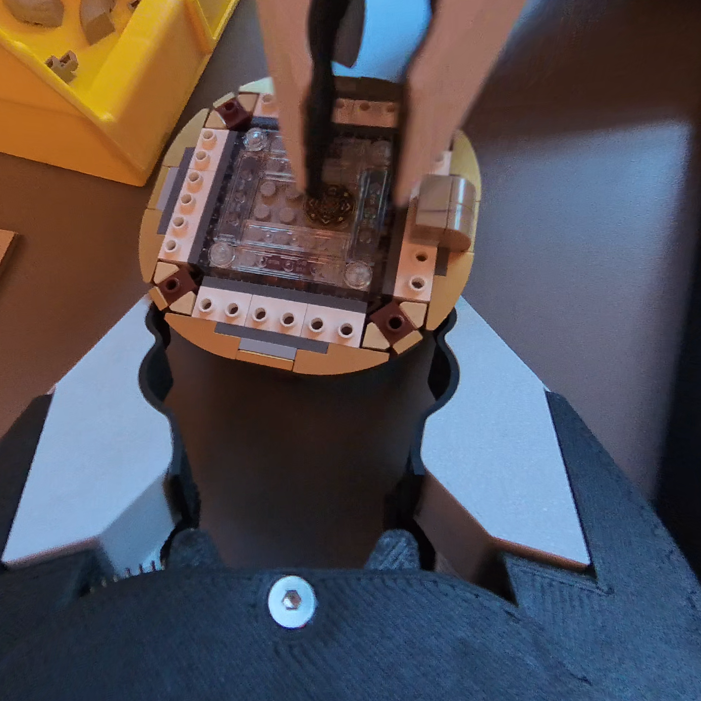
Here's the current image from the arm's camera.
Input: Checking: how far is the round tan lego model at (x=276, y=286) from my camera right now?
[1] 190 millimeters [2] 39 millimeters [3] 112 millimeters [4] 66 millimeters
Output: [3] 112 millimeters
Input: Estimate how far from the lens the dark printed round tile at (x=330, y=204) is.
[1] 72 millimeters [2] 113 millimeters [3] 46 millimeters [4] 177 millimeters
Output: [2] 113 millimeters
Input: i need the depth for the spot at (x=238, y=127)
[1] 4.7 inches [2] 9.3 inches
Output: [1] 4.7 inches
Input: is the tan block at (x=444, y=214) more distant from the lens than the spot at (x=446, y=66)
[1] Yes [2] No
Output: [1] Yes
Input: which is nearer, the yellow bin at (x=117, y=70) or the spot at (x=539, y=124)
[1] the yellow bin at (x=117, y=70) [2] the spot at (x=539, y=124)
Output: [1] the yellow bin at (x=117, y=70)
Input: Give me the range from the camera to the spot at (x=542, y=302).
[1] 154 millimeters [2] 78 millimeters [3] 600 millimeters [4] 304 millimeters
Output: [1] 154 millimeters
